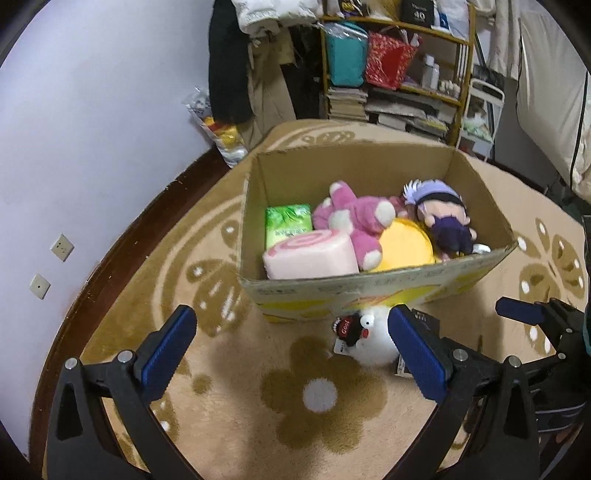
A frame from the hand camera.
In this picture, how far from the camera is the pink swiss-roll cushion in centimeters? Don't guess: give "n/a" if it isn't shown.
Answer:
That's 17 centimeters.
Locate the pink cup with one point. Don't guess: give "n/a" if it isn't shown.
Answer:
n/a
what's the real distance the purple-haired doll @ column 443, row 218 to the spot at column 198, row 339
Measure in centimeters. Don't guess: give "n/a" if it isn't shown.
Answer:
About 29 centimeters apart.
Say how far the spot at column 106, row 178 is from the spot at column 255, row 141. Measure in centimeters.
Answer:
74 centimeters or so.
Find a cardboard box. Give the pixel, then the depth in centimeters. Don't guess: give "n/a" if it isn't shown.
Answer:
column 369, row 291, 16 centimeters
